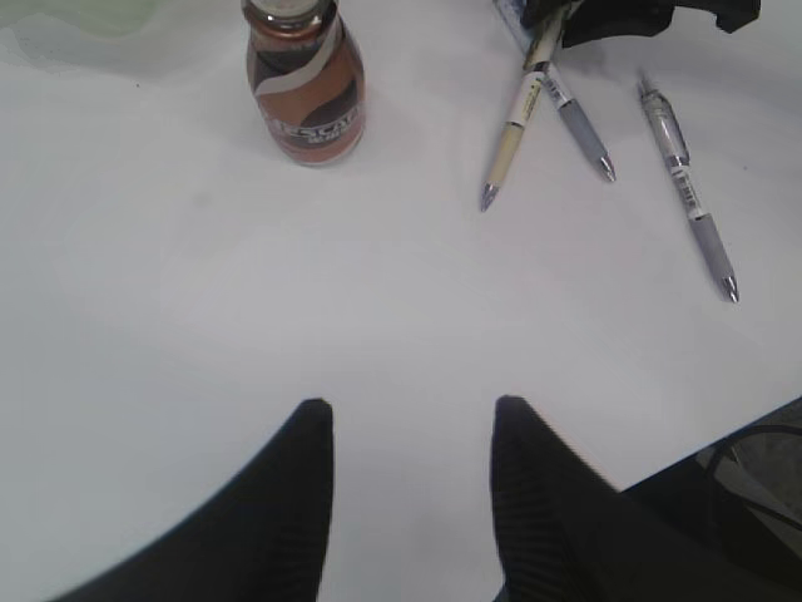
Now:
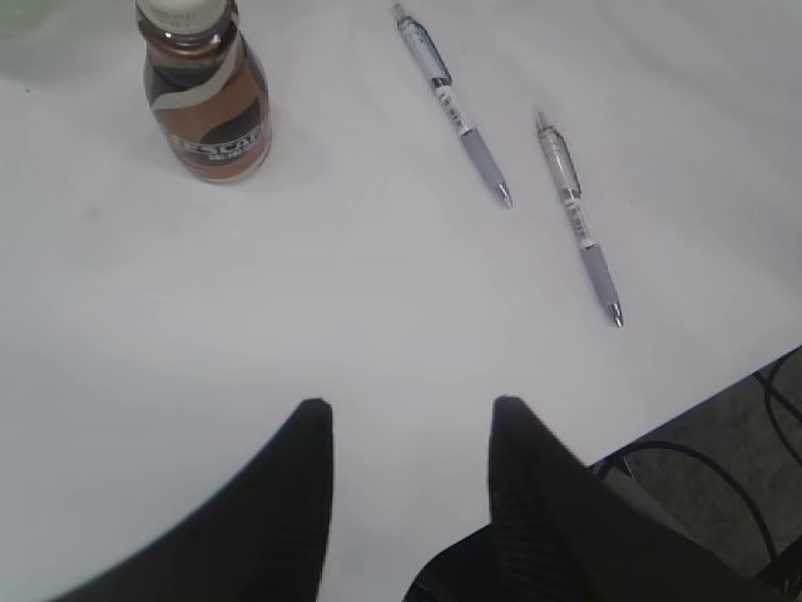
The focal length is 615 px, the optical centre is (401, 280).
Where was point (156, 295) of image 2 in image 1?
[260, 276]
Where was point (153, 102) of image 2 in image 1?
[256, 87]
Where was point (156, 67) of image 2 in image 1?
[259, 52]
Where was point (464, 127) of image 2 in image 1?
[562, 98]
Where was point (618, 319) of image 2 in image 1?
[733, 294]
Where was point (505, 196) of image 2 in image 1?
[608, 169]
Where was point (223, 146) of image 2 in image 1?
[322, 128]
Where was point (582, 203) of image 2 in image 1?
[691, 171]
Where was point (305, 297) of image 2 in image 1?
[401, 276]
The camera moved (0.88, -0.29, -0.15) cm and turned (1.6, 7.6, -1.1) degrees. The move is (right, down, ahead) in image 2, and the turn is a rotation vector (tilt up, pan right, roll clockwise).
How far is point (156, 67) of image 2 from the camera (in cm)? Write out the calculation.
Match in image 1: (259, 52)
Lens distortion: small
With the camera's turn undone = (259, 52) rotated by (-1.6, -7.6, 1.1) degrees = (176, 59)
Shift in x = 176 - 156 = 20 px
Pixels from centre = 176 - 401 = -225 px
Depth = (focal length * move right - pixels from centre * move ahead) / shift = (615 * 0.88 - (-225) * (-0.15)) / 20 = (541.2 - 33.75) / 20 = 507.45 / 20 = 25.4 cm
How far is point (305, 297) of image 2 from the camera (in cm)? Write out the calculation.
Match in image 1: (401, 276)
Lens distortion: small
With the camera's turn undone = (401, 276) rotated by (-1.6, -7.6, 1.1) degrees = (319, 292)
Shift in x = 319 - 305 = 14 px
Pixels from centre = 319 - 401 = -82 px
Depth = (focal length * move right - pixels from centre * move ahead) / shift = (615 * 0.88 - (-82) * (-0.15)) / 14 = (541.2 - 12.3) / 14 = 528.9 / 14 = 37.8 cm
